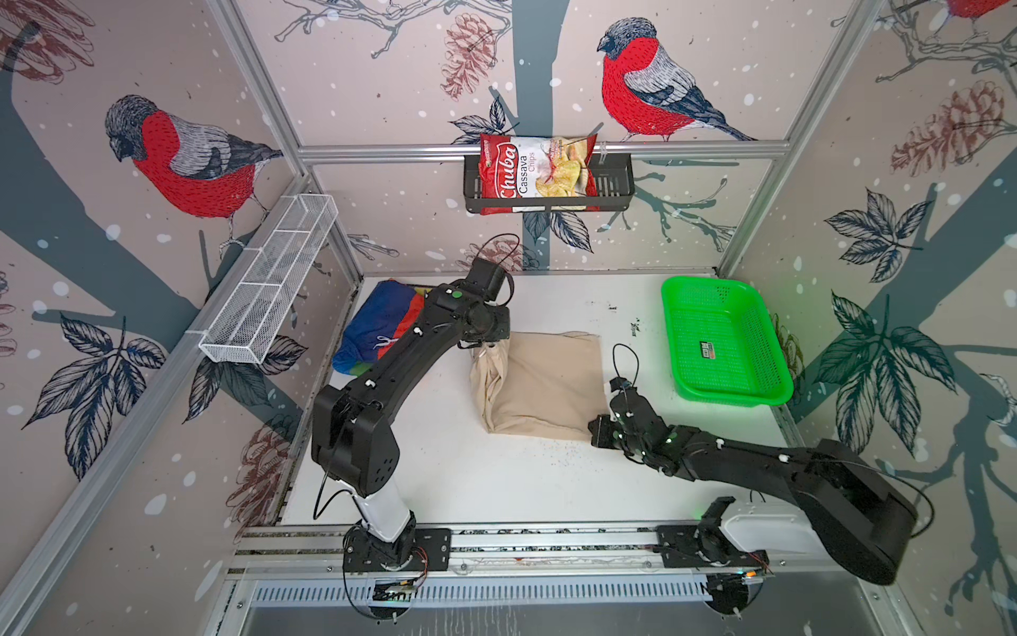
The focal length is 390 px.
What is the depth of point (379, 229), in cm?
116.5
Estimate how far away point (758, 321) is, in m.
1.03
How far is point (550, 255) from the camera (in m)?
1.25
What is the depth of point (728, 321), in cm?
111.6
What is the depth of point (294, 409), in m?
0.95
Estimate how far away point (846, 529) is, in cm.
41.5
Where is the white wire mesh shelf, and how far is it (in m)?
(297, 226), 0.922 m
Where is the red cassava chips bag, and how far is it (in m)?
(567, 176), 0.909 m
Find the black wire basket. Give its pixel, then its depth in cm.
(616, 192), 97.2 cm
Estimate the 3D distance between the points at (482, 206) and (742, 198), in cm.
74.0
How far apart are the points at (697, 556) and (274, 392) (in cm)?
95.2
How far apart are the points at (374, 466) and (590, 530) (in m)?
0.51
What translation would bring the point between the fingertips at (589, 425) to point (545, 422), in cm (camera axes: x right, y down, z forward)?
-10.1, -0.6, 0.5
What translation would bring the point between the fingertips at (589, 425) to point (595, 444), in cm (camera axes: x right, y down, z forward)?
-0.8, 0.6, -11.0
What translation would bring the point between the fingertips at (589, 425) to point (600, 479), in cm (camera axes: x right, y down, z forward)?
1.6, 10.4, -4.8
